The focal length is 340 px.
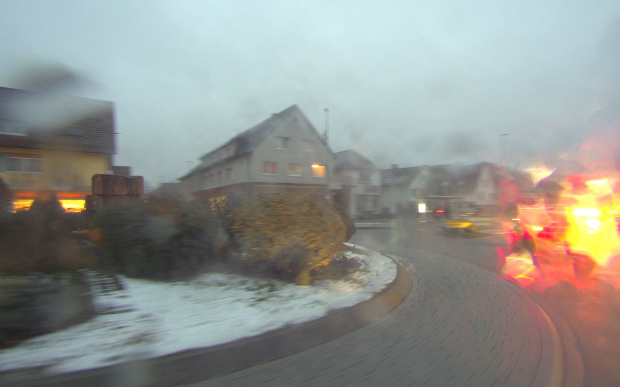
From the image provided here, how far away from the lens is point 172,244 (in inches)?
222

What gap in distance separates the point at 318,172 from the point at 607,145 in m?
27.2

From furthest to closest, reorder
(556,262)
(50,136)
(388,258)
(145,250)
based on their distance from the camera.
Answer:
(50,136), (556,262), (388,258), (145,250)

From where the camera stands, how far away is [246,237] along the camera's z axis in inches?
235

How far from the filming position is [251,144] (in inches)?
1433

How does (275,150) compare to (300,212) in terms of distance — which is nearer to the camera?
(300,212)

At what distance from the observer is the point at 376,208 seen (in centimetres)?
4654

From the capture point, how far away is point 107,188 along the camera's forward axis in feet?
27.3

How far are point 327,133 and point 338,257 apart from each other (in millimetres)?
17967

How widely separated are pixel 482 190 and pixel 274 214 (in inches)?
2643

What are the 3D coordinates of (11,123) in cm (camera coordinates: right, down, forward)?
(-2369, -535, 2802)

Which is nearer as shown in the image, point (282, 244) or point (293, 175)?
point (282, 244)

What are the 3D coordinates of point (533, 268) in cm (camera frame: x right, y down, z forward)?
(538, 174, 811)

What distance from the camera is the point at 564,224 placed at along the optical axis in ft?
29.6

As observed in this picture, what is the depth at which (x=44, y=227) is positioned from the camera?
5.60 metres

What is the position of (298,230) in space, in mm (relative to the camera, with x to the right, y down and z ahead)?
(-189, 601, 5724)

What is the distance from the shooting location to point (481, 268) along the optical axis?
315 inches

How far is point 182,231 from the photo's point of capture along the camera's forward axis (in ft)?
19.4

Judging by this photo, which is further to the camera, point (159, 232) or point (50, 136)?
point (50, 136)

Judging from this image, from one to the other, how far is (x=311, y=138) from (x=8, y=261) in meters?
36.7

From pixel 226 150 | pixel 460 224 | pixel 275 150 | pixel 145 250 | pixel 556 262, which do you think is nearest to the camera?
pixel 145 250

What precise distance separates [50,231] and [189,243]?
214cm

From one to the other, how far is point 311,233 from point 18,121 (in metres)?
32.6
